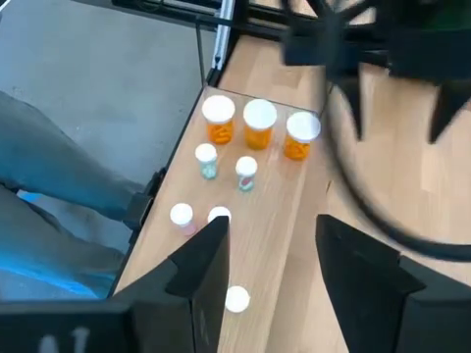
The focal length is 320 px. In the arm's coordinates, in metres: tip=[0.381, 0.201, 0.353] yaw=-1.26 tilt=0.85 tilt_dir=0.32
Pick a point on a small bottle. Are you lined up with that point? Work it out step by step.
Small bottle: pixel (204, 151)
Going straight down, the gripper lands at: (259, 311)
Gap right in the image ≈ -0.071 m
Gap up in the image ≈ 0.187 m
Image right, in the arm's axes = (cos(yaw), sin(yaw)) = (cos(-1.26), sin(-1.26)) = (0.306, -0.952)
Image up, in the arm's axes = (-sin(yaw), cos(yaw)) = (0.952, 0.306)
Move = gap right × image right + gap up × image up = -0.071 × (0.306, -0.952) + 0.187 × (0.952, 0.306) = (0.156, 0.125) m
Target = tip + move = (0.381, 0.201) + (0.156, 0.125) = (0.537, 0.326) m
Length of the move = √(0.156² + 0.125²) = 0.200 m
Lined up (within 0.02 m)? 0.200 ≥ 0.02, so no
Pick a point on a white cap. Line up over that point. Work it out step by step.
White cap: pixel (302, 124)
Going straight down, the gripper lands at: (259, 311)
Gap right in the image ≈ 0.059 m
Gap up in the image ≈ 0.229 m
Image right, in the arm's axes = (cos(yaw), sin(yaw)) = (cos(-1.26), sin(-1.26)) = (0.306, -0.952)
Image up, in the arm's axes = (-sin(yaw), cos(yaw)) = (0.952, 0.306)
Move = gap right × image right + gap up × image up = 0.059 × (0.306, -0.952) + 0.229 × (0.952, 0.306) = (0.236, 0.014) m
Target = tip + move = (0.381, 0.201) + (0.236, 0.014) = (0.617, 0.215) m
Length of the move = √(0.236² + 0.014²) = 0.236 m
Already lined up (within 0.02 m)? 0.236 ≥ 0.02, so no
